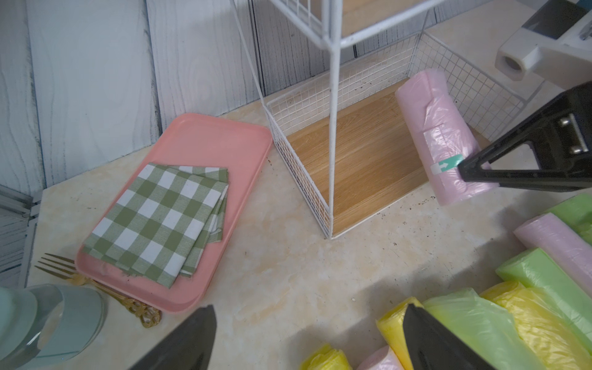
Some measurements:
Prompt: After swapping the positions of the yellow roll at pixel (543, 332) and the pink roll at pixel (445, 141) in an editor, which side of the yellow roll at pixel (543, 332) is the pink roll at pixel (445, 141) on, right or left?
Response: right

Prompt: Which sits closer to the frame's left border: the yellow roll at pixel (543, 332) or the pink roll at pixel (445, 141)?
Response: the pink roll

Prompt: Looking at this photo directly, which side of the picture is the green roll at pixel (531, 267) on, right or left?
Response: right

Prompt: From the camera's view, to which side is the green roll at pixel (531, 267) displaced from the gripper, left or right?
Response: right

